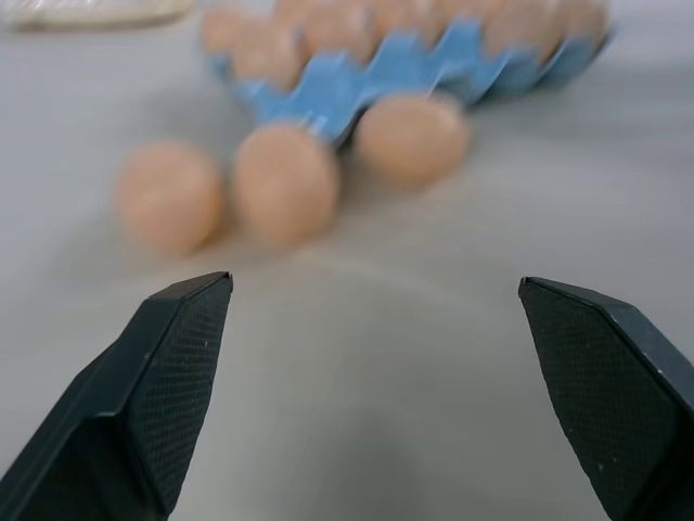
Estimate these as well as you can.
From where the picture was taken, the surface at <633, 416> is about 2.5 in away.
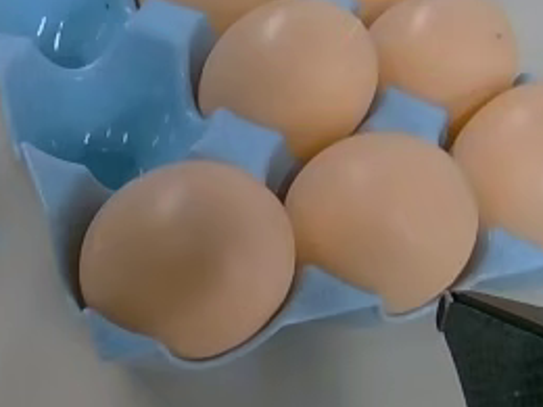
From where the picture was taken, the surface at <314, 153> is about 8.1 in away.
